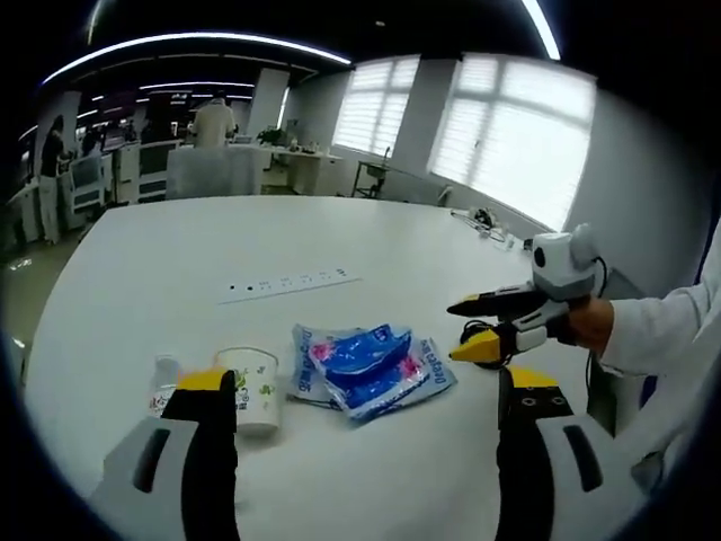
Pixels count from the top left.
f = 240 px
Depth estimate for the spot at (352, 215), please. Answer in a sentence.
The spot at (352, 215) has a depth from the camera of 87.4 cm.
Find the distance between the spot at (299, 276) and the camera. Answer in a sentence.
The distance from the camera to the spot at (299, 276) is 45.4 cm.
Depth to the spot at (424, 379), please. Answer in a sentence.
Along the camera's viewing axis, the spot at (424, 379) is 28.8 cm out.
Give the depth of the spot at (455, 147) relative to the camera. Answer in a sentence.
The spot at (455, 147) sits 236.5 cm from the camera.
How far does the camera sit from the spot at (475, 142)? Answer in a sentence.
Looking through the camera, the spot at (475, 142) is about 216.2 cm away.
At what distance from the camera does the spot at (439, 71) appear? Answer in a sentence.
Relative to the camera, the spot at (439, 71) sits at a depth of 218.7 cm.
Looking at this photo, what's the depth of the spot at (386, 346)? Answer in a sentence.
The range from the camera to the spot at (386, 346) is 30.6 cm.
